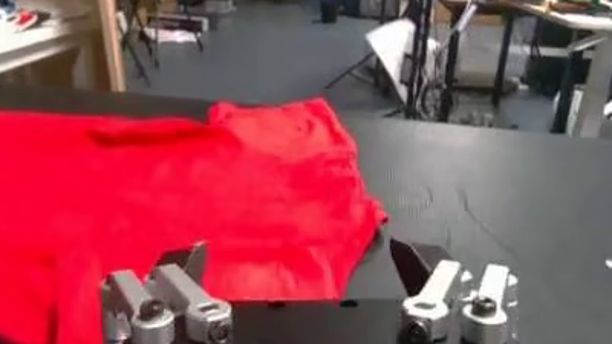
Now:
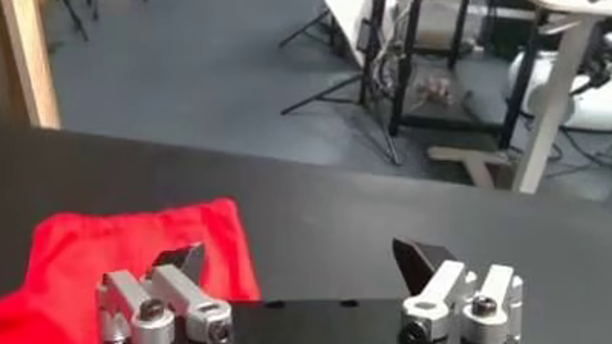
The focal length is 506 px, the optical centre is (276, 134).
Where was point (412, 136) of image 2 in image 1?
hidden
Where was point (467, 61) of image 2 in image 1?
[512, 99]
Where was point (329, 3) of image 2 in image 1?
[373, 45]
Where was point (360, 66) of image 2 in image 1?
[403, 100]
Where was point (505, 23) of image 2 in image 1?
[551, 62]
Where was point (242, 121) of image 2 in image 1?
hidden
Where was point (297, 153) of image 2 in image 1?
hidden
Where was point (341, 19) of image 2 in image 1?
[385, 58]
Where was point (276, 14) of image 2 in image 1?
[323, 60]
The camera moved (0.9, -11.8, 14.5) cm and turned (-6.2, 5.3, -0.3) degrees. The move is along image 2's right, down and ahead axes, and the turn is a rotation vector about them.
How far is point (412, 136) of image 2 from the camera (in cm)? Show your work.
In image 1: hidden, so can't triangulate
Estimated depth ≈ 228.7 cm
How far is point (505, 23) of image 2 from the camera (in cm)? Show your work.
In image 1: (551, 62)
Lens distortion: small
With the camera's turn undone = (551, 62) rotated by (6.2, -5.3, 0.3) degrees = (499, 11)
Shift in y = 11 - 23 = -12 px
Pixels from centre = 11 - 134 = -123 px
Depth = (focal length · move down - pixels from centre · move ahead) / shift = (506 · (-11.8) - (-123) · 14.5) / (-12) = (-5970.8 - (-1783.5)) / (-12) = -4187.3 / (-12) = 348.9 cm
